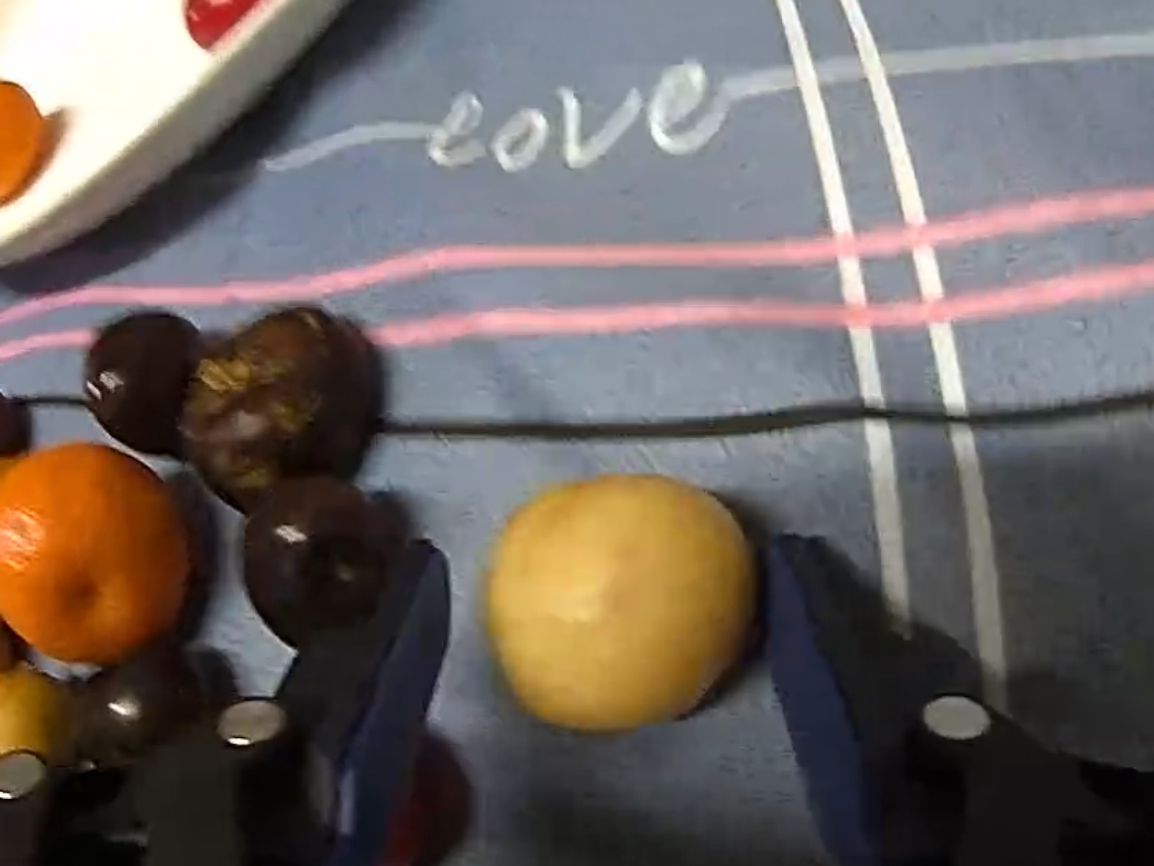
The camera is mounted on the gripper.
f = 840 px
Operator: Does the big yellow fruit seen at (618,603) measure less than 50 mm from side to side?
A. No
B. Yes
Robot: B. Yes
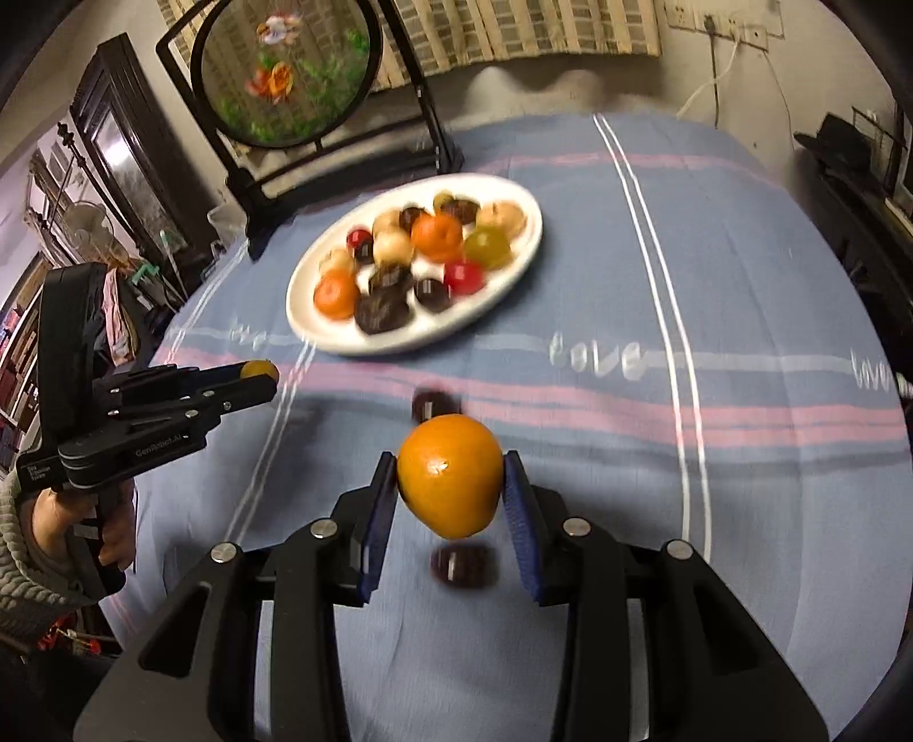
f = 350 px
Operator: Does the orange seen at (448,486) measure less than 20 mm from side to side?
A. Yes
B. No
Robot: B. No
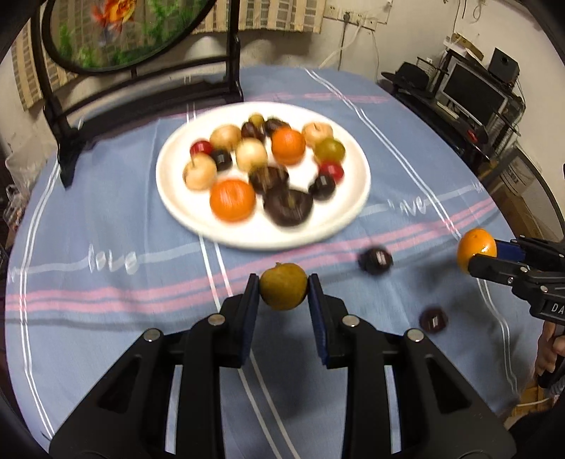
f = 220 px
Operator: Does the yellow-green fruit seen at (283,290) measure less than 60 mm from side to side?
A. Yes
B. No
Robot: A. Yes
